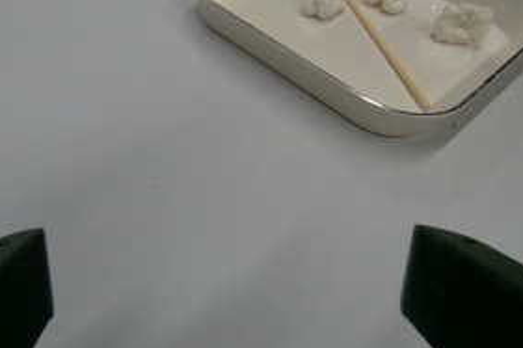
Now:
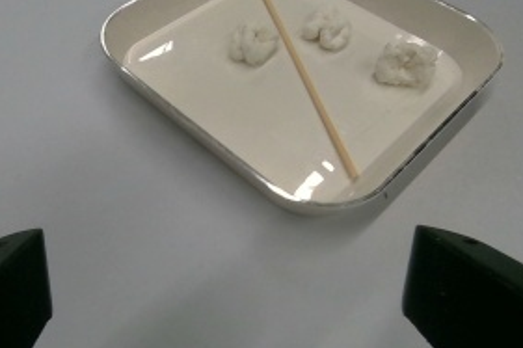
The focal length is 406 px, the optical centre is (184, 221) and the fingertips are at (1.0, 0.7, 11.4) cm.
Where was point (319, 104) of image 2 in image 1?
[388, 51]
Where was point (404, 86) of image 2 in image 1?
[460, 44]
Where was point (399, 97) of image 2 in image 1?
[455, 53]
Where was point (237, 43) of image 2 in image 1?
out of view
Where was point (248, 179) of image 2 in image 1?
[332, 102]
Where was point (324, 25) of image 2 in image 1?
out of view
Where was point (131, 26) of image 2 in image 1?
out of view
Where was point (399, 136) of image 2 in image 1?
[459, 81]
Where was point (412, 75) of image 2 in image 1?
[468, 33]
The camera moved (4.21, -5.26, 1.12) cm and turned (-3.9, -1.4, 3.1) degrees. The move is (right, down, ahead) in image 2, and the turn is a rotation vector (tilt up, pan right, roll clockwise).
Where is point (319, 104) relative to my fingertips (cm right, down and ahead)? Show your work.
Same point in image 1: (388, 51)
Lens distortion: small
Corrected for the turn = (388, 51) rotated by (3.9, 1.4, -3.1) degrees = (397, 3)
Disparity in y = 3 - 104 = -101 px
Pixels from centre = 3 - 221 = -218 px
Depth = (focal length * move down - pixels from centre * move ahead) / disparity = (406 * (-5.26) - (-218) * 1.12) / (-101) = (-2135.56 - (-244.16)) / (-101) = -1891.4 / (-101) = 18.7 cm
Right of the camera = (x - centre x) * depth / focal length = (319 - 184) * 18.7 / 406 = 6.2 cm
Down from the camera = (y - centre y) * depth / focal length = (104 - 221) * 18.7 / 406 = -5.4 cm
From the fingertips = (right, down, depth) - fingertips = (6.2, -5.4, 18.7) - (1.0, 0.7, 11.4) = (5.2, -6.1, 7.3) cm
Between the fingers? no
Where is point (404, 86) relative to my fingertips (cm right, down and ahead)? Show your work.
Same point in image 1: (460, 44)
Lens distortion: small
Corrected for the turn = (460, 44) rotated by (3.9, 1.4, -3.1) degrees = (473, -9)
Disparity in y = -9 - 86 = -95 px
Pixels from centre = -9 - 221 = -230 px
Depth = (focal length * move down - pixels from centre * move ahead) / disparity = (406 * (-5.26) - (-230) * 1.12) / (-95) = (-2135.56 - (-257.6)) / (-95) = -1877.96 / (-95) = 19.8 cm
Right of the camera ≈ 10.9 cm
Down from the camera ≈ -6.7 cm
From the fingertips = (right, down, depth) - fingertips = (10.9, -6.7, 19.8) - (1.0, 0.7, 11.4) = (9.9, -7.4, 8.4) cm
Between the fingers? no
